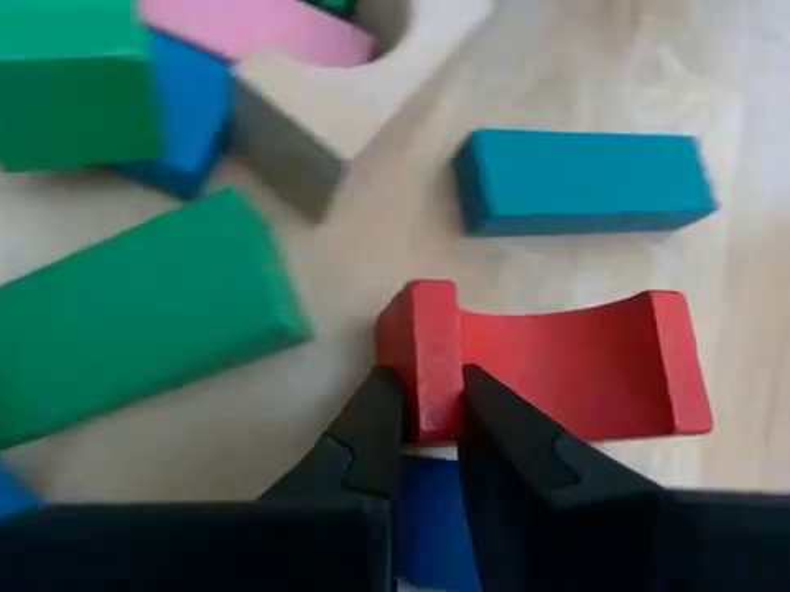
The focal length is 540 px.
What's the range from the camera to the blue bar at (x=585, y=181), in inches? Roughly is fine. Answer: The camera is 5 in from the blue bar at (x=585, y=181).
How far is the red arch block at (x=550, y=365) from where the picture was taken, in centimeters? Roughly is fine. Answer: I'd estimate 12 cm.
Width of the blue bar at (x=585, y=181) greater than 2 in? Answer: nope
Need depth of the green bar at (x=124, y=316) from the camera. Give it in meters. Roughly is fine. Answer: The camera is 0.10 m from the green bar at (x=124, y=316).
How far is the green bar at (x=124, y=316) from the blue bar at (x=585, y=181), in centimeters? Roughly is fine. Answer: Looks like 11 cm.
